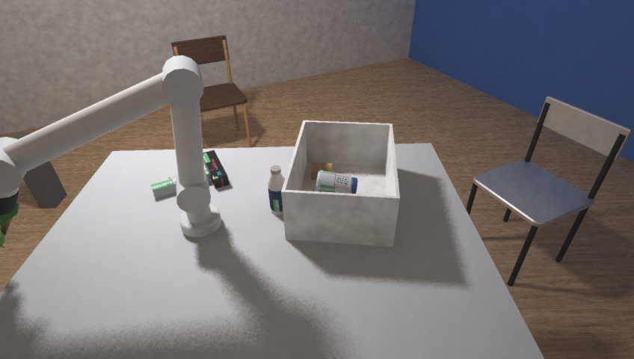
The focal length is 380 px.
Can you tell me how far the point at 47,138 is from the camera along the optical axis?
0.817 m

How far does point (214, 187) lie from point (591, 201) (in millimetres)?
1815

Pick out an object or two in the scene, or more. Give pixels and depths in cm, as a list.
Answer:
- jar (336, 182): 109.4 cm
- box (215, 169): 129.5 cm
- bottle (275, 190): 109.9 cm

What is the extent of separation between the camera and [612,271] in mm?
2105

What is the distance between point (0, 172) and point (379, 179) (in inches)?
39.77

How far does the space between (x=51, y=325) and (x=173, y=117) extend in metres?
0.546

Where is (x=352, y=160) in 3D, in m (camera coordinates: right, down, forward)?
(0.127, -0.068, 1.356)

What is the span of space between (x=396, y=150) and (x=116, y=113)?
3.169 ft

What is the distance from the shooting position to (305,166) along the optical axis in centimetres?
134.7

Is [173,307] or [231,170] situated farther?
[231,170]

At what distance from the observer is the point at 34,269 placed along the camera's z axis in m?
0.996

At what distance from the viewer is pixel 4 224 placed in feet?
3.160

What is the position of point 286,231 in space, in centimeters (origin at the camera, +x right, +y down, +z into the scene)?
(-8.4, 14.4, 105.3)

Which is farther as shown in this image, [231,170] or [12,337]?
[231,170]

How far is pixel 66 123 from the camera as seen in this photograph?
2.702ft

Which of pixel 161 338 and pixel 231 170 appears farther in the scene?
pixel 231 170

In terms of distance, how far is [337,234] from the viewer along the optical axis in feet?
3.404

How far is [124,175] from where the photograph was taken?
134.3 centimetres
